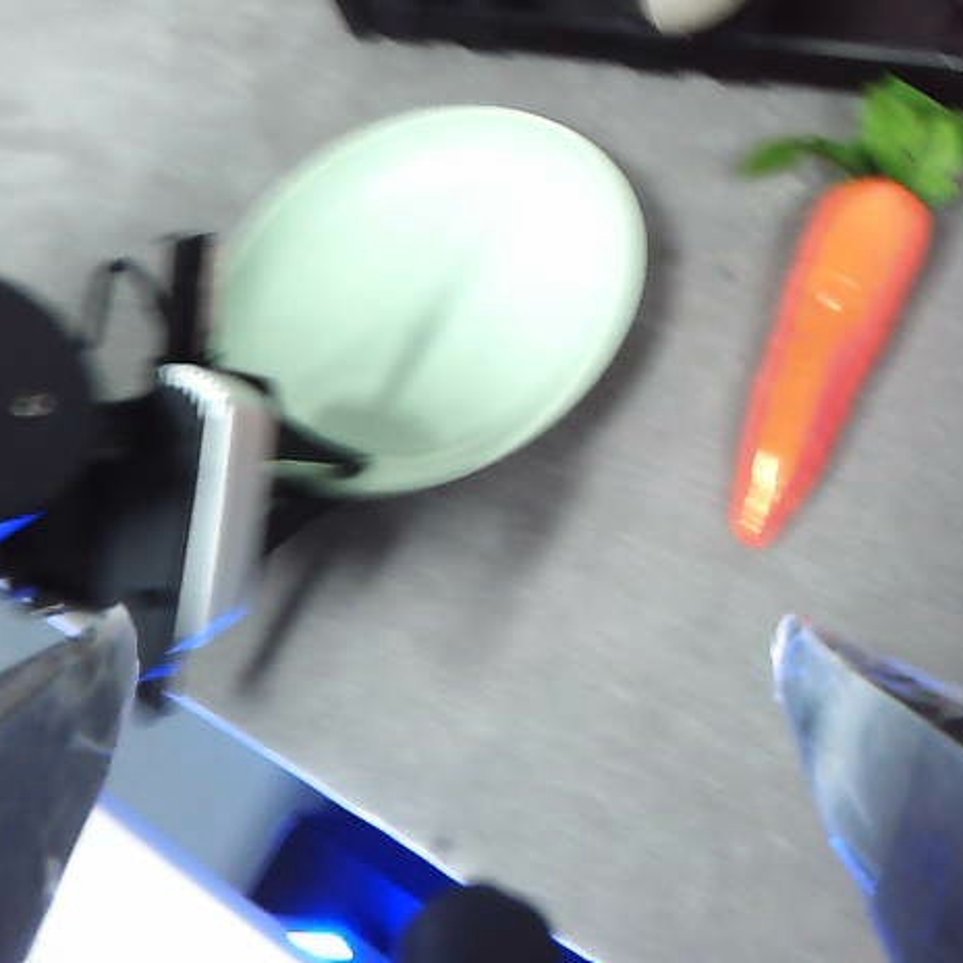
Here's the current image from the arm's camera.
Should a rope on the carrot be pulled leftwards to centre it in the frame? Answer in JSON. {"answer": "yes"}
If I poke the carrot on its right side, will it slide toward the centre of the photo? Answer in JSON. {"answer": "yes"}
